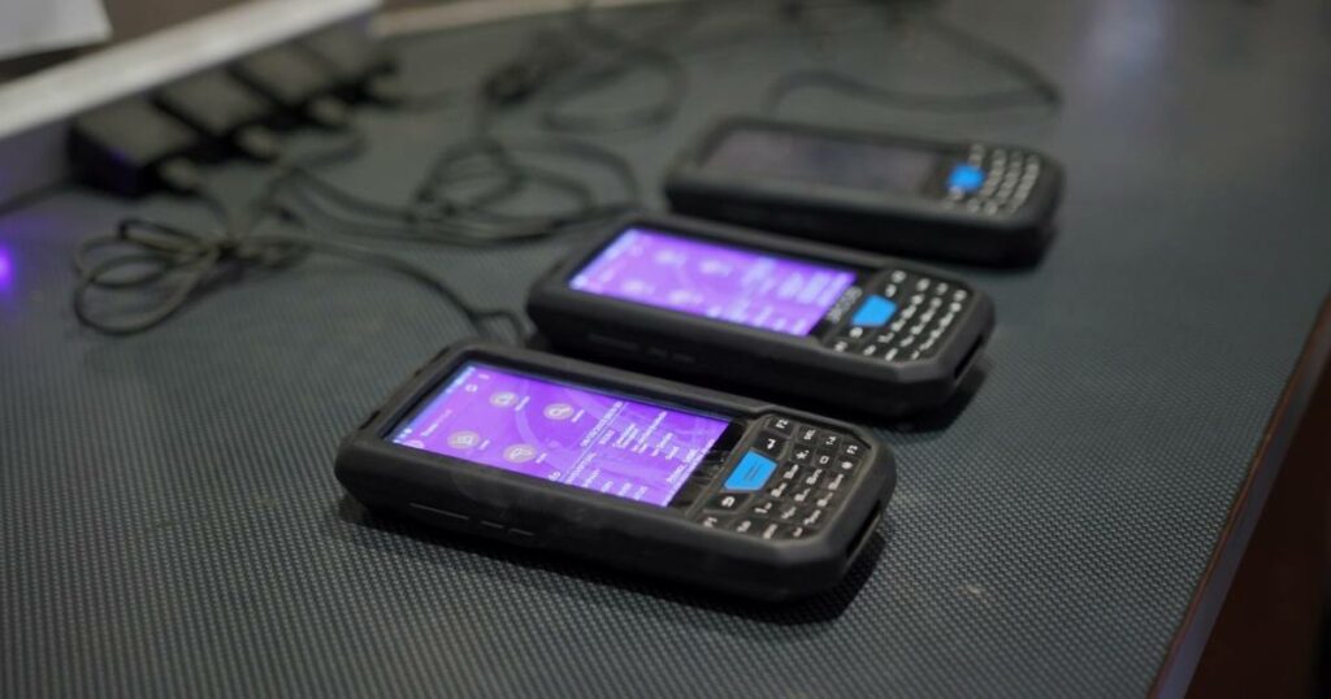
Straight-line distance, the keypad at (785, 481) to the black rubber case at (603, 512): 5.5 centimeters.
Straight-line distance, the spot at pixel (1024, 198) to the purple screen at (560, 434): 22.2 centimeters.
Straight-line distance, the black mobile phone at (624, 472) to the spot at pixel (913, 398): 10.2 centimeters.
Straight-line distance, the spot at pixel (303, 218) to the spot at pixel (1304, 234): 40.1 centimeters.
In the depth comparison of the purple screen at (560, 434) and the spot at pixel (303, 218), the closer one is the purple screen at (560, 434).
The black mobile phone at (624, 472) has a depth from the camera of 57.1 centimeters.
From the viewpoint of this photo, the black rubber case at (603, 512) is 55.0 centimeters away.
